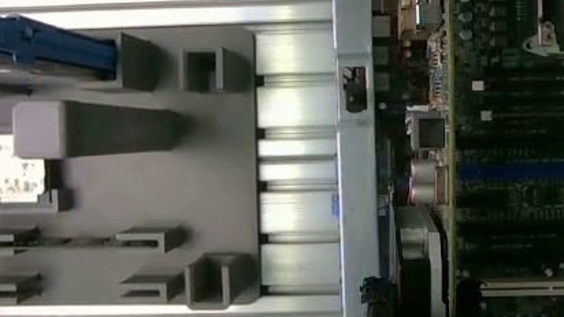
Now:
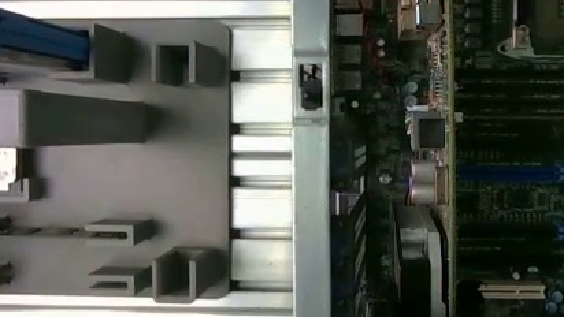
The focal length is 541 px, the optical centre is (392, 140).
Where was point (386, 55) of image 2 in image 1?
[413, 55]
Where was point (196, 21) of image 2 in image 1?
[219, 27]
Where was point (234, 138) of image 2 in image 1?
[261, 143]
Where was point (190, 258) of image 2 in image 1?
[222, 264]
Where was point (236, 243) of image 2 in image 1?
[265, 248]
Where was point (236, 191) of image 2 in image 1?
[263, 196]
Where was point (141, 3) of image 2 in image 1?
[164, 11]
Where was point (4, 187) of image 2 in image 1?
[33, 199]
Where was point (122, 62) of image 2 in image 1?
[147, 70]
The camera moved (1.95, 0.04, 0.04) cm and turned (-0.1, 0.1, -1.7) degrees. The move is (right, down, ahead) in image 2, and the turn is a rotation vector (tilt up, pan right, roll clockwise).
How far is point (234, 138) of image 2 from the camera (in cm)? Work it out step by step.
Same point in image 1: (261, 143)
Lens distortion: small
With the camera's turn undone = (261, 143) rotated by (0.1, -0.1, 1.7) degrees = (260, 138)
Shift in x = 260 − 234 = 26 px
Pixels from centre = 260 − 392 = -132 px
Depth = (focal length × move right − pixels from centre × move ahead) ÷ shift = (541 × 1.95 − (-132) × 0.04) ÷ 26 = (1054.95 − (-5.28)) ÷ 26 = 1060.23 ÷ 26 = 40.8 cm
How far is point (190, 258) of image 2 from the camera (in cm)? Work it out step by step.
Same point in image 1: (222, 264)
Lens distortion: small
With the camera's turn undone = (222, 264) rotated by (0.1, -0.1, 1.7) degrees = (217, 258)
Shift in x = 217 − 190 = 27 px
Pixels from centre = 217 − 392 = -175 px
Depth = (focal length × move right − pixels from centre × move ahead) ÷ shift = (541 × 1.95 − (-175) × 0.04) ÷ 27 = (1054.95 − (-7)) ÷ 27 = 1061.95 ÷ 27 = 39.3 cm
